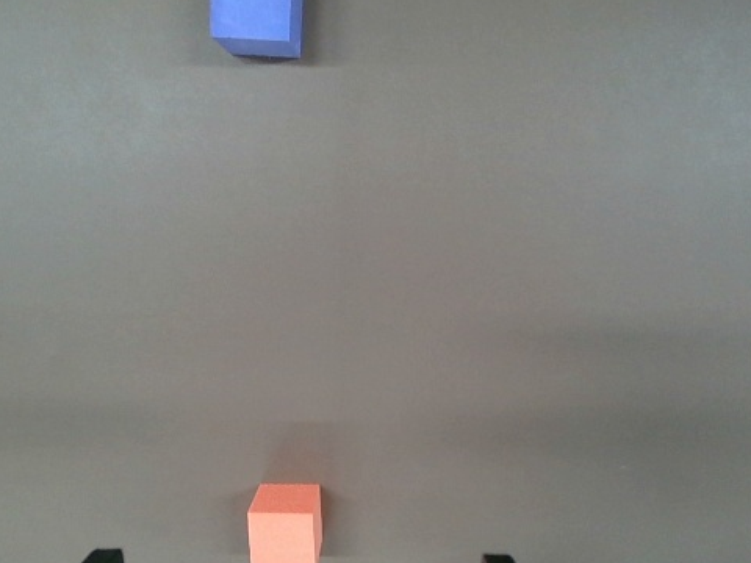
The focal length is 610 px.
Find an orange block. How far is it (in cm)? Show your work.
Pixel: (283, 515)
Edges: (249, 528), (321, 528)
Size in pixels = 321 - 249 = 72 px
Actual size: about 6.6 cm
Depth = focal length * actual size / size in pixels = 610 * 6.6 / 72 = 55.9 cm
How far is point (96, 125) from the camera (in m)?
0.523
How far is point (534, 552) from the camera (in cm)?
60.6
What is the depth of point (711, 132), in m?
0.498
